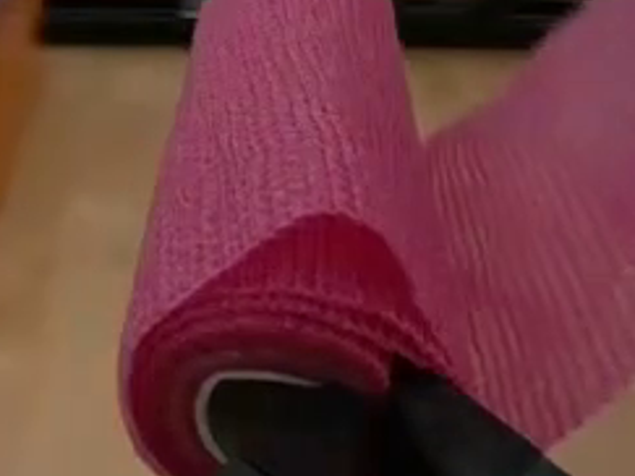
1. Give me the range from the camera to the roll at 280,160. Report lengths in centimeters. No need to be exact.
About 11cm from the camera.
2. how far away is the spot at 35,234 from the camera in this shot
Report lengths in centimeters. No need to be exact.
Its depth is about 43cm.
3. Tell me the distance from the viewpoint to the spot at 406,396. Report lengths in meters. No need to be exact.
The camera is 0.09m from the spot at 406,396.
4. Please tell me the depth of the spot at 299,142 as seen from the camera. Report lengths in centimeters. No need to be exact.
I'd say 11cm.
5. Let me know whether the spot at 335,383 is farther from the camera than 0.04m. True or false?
True.
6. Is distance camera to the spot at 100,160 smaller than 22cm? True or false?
False.
